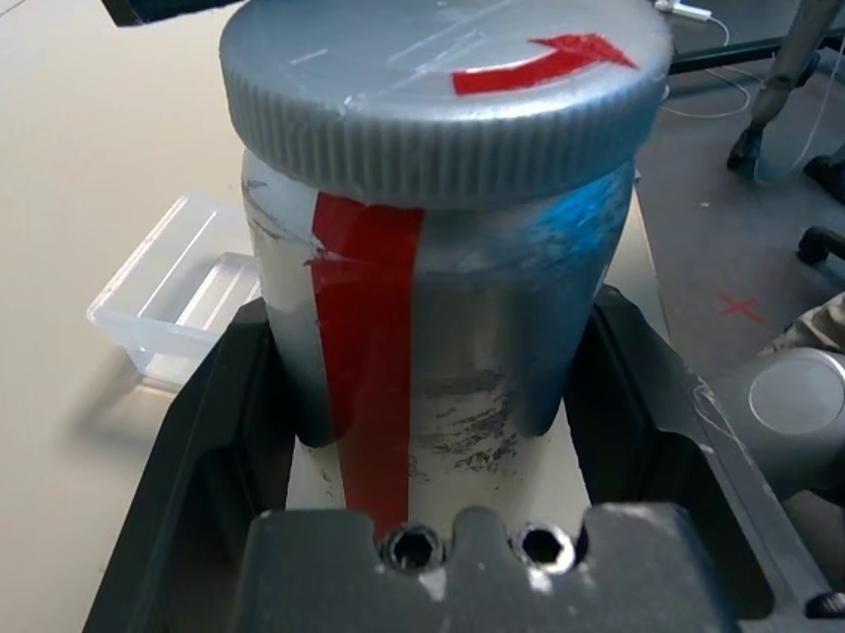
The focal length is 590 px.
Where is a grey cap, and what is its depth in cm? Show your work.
Pixel: (462, 81)
Edges: (225, 82), (662, 82)
Size in pixels = 662 − 225 = 437 px
Actual size ≈ 5.2 cm
Depth = focal length × actual size / size in pixels = 590 × 5.2 / 437 = 7.0 cm
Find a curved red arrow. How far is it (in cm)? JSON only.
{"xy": [576, 51], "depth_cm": 7.1}
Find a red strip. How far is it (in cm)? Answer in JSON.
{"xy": [362, 271], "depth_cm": 7.4}
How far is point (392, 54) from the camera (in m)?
0.071
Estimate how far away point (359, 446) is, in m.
0.100
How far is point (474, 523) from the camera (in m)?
0.067
